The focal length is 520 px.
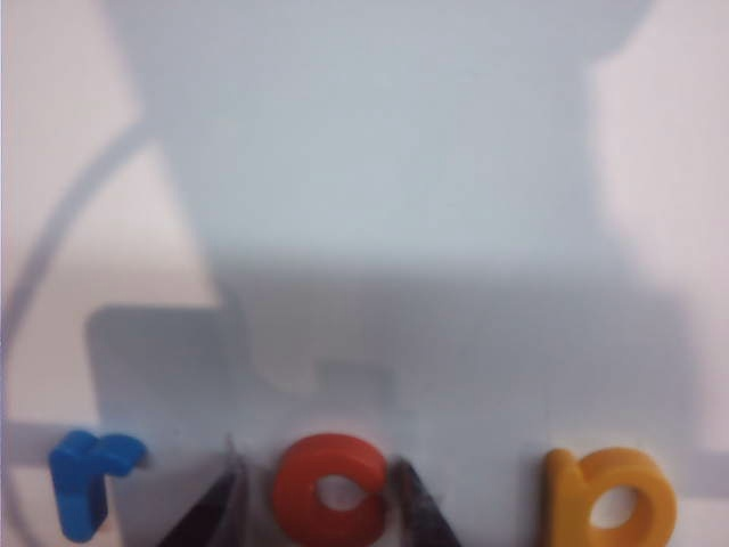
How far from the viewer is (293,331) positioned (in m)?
0.092

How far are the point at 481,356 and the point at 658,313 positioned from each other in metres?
0.030

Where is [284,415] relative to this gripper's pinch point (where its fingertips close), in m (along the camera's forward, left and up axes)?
(0.003, 0.008, 0.010)

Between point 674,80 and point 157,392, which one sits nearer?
point 674,80

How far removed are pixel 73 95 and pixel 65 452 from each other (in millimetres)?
65

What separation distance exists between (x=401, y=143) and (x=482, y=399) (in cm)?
4.8

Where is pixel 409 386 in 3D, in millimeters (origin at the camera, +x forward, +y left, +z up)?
(95, -7, -21)

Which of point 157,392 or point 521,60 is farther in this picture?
point 157,392

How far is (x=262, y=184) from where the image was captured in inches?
3.31

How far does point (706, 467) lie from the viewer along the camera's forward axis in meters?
0.097

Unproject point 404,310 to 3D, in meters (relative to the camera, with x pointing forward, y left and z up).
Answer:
(0.090, -0.006, -0.007)

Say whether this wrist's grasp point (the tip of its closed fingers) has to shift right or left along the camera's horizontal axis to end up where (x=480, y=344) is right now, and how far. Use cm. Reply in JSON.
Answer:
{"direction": "right", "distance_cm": 2.8}

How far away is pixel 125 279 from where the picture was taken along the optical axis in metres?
0.091

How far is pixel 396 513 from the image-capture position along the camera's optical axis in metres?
0.104

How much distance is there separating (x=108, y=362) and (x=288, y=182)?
0.049 m

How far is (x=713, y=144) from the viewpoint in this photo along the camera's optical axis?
0.079 m

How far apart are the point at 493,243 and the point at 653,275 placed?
0.088ft

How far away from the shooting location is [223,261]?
0.089 meters

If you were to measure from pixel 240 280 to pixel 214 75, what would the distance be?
3.3 centimetres

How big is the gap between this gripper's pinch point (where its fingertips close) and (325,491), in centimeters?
1.0

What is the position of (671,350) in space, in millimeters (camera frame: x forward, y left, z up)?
(90, -52, -14)

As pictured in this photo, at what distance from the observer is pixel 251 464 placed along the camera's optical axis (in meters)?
0.102

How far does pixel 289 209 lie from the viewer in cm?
8.5
